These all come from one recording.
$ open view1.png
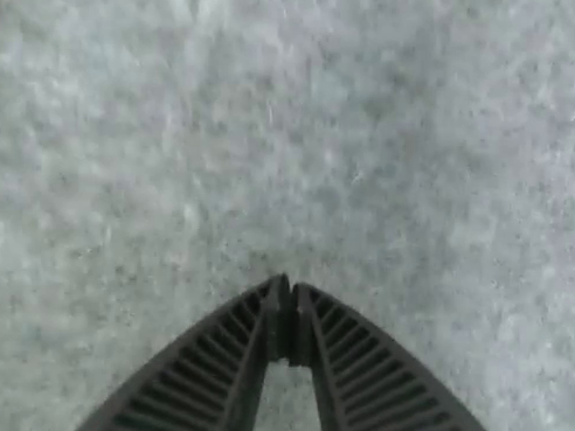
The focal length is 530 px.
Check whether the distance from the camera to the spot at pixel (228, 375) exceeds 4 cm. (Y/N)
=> Y
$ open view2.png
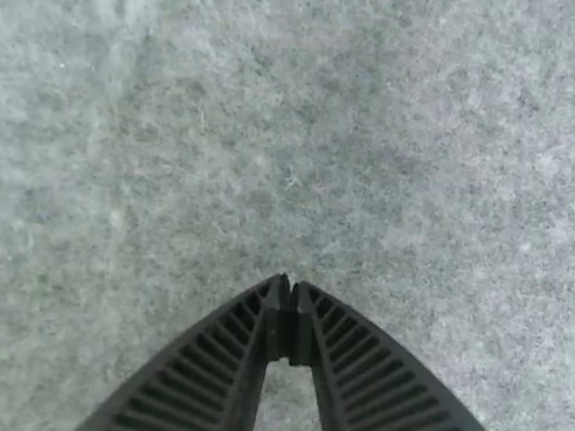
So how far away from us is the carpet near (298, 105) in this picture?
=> It's about 15.1 cm away.
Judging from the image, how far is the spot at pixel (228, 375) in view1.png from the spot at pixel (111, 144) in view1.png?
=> The distance is about 6.8 cm.
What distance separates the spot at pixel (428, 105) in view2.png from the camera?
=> Somewhere near 16.4 cm.
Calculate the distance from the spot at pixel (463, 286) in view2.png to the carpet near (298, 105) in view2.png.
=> About 7.4 cm apart.
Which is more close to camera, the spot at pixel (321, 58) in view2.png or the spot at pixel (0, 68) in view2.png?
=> Closer: the spot at pixel (0, 68) in view2.png
